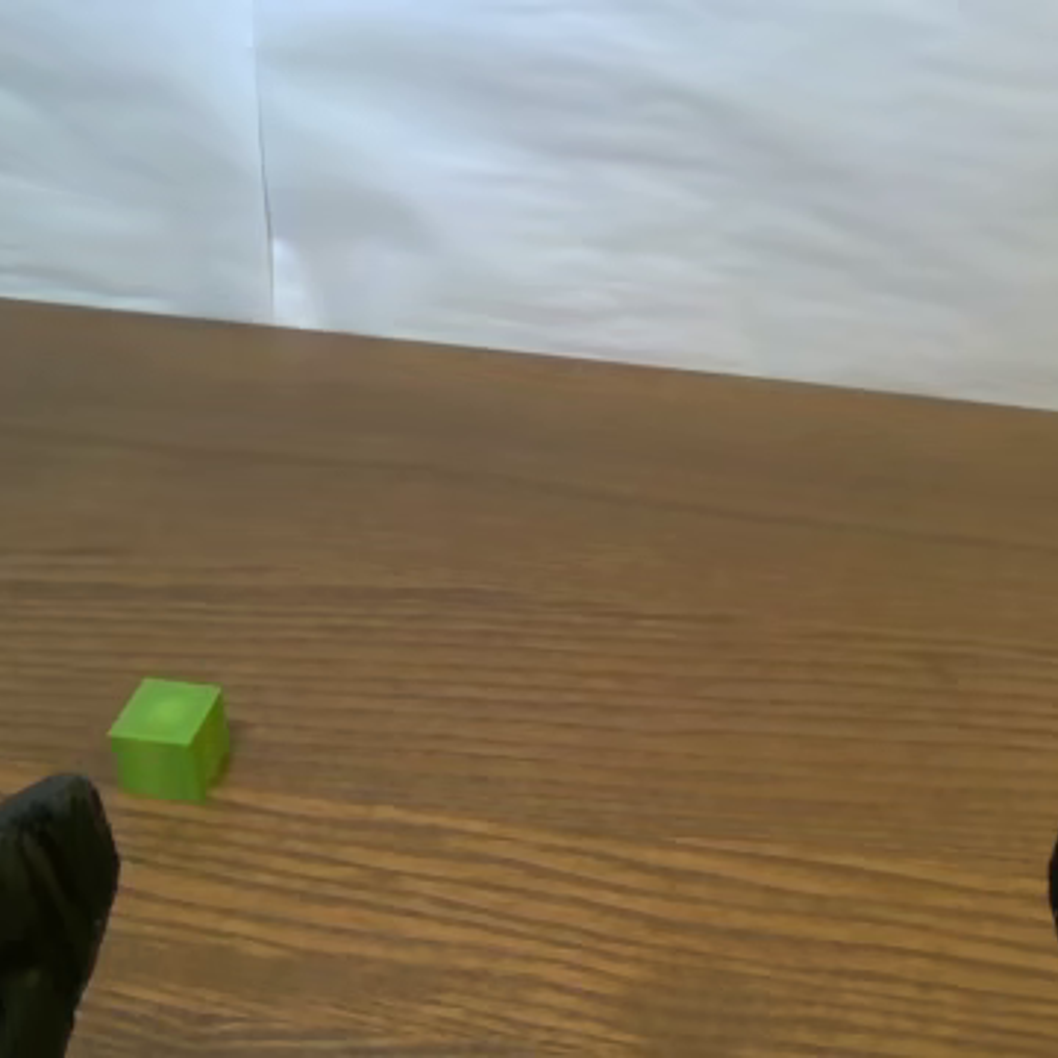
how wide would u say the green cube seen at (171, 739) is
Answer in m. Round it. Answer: 0.03 m
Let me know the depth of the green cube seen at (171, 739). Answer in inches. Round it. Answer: 12 in
